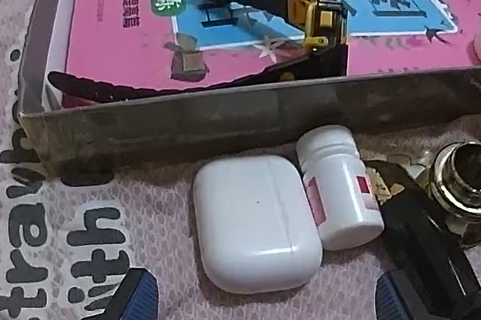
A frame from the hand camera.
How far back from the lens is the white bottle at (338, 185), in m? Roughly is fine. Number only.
0.17
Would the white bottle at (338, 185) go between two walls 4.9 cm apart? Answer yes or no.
Yes.
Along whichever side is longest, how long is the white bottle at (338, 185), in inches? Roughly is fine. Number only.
2
